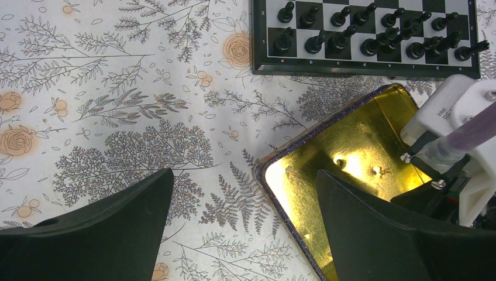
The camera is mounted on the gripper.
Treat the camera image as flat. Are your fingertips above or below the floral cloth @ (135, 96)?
below
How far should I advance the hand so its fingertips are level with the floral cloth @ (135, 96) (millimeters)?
~120 mm
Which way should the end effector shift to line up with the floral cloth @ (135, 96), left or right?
left
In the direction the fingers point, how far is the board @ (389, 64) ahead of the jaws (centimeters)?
~17.1 cm
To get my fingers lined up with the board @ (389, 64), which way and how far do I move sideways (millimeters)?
163 mm right
